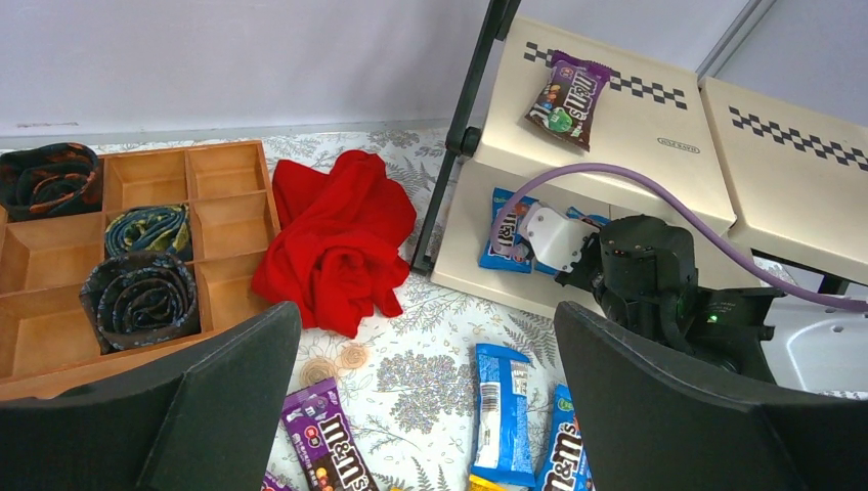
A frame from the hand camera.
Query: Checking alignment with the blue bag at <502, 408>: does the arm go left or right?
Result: right
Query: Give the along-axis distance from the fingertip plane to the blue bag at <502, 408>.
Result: 8.4 centimeters
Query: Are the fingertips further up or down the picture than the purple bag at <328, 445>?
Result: up
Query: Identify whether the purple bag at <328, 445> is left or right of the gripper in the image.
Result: left
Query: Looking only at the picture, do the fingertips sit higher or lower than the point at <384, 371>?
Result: higher
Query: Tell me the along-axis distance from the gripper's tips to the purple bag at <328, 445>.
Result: 4.0 centimeters
